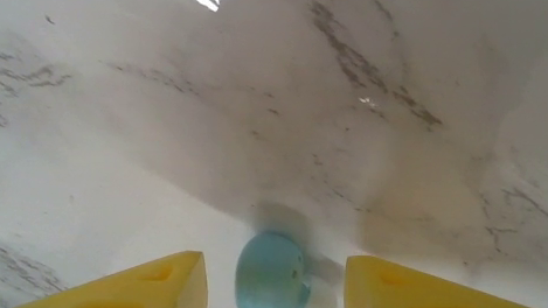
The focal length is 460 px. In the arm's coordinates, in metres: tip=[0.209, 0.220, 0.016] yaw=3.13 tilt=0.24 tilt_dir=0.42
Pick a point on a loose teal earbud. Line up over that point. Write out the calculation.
Loose teal earbud: pixel (269, 278)
Spot straight below the gripper: (278, 260)
Error right in the image ≈ -0.002 m
Error up in the image ≈ -0.004 m
Image right, in the arm's axes = (cos(yaw), sin(yaw)) = (cos(3.13), sin(3.13)) = (-1.000, 0.012)
Image up, in the arm's axes = (-sin(yaw), cos(yaw)) = (-0.012, -1.000)
Move = error right × image right + error up × image up = -0.002 × (-1.000, 0.012) + (-0.004) × (-0.012, -1.000) = (0.002, 0.004) m
New position = tip + move = (0.209, 0.220) + (0.002, 0.004) = (0.211, 0.224) m
Distance to move = √(0.002² + 0.004²) = 0.004 m
Lined up to begin with (within 0.02 m)? 0.004 < 0.02, so yes
